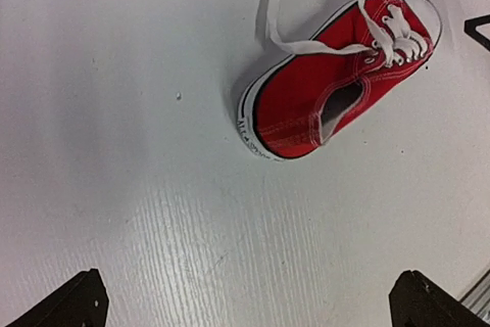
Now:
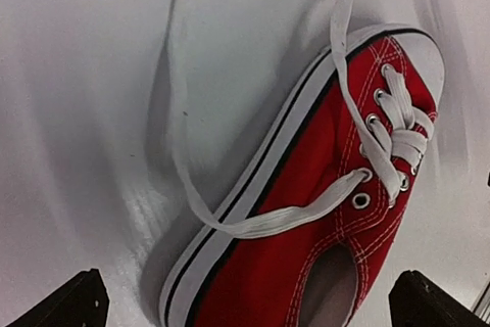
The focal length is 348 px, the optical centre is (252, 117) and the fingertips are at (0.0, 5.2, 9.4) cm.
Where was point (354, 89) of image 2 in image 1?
[369, 11]
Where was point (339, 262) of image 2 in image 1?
[355, 92]
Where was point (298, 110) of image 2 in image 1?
[334, 16]
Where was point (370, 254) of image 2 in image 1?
[373, 82]
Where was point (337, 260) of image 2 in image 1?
[353, 91]
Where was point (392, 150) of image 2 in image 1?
[393, 45]
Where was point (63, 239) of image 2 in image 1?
[194, 47]
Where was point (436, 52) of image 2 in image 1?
[430, 12]
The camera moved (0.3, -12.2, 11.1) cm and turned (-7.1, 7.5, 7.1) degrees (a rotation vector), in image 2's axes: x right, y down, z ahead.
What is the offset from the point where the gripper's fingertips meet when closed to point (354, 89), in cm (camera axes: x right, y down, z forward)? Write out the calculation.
In image 1: (369, 11)
Lens distortion: too large to triangulate
Depth by eye ≈ 17.1 cm
Right of the camera ≈ 5.2 cm
Down from the camera ≈ -1.4 cm
Offset = (right, down, depth) − fingertips = (5.2, -1.4, 17.1) − (0.0, 5.2, 9.4) = (5.2, -6.6, 7.7) cm
If I closed now, would that point be between the fingertips? no
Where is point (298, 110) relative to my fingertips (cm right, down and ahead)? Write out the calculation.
In image 1: (334, 16)
Lens distortion: small
Without the rotation = (334, 16) rotated by (7.1, -7.5, -7.1) degrees = (274, -37)
Parallax in y = -37 − 110 = -147 px
Pixels from centre = -37 − 117 = -154 px
Depth = (focal length × move down − pixels from centre × move ahead) ÷ parallax = (348 × (-12.2) − (-154) × 11.1) ÷ (-147) = (-4245.6 − (-1709.4)) ÷ (-147) = -2536.2 ÷ (-147) = 17.3 cm
Right of the camera = (x − centre x) × depth ÷ focal length = (298 − 252) × 17.3 ÷ 348 = 2.3 cm
Down from the camera = (y − centre y) × depth ÷ focal length = (110 − 117) × 17.3 ÷ 348 = -0.3 cm
Offset = (right, down, depth) − fingertips = (2.3, -0.3, 17.3) − (0.0, 5.2, 9.4) = (2.3, -5.5, 7.9) cm
If I closed now, would that point be between the fingertips? no
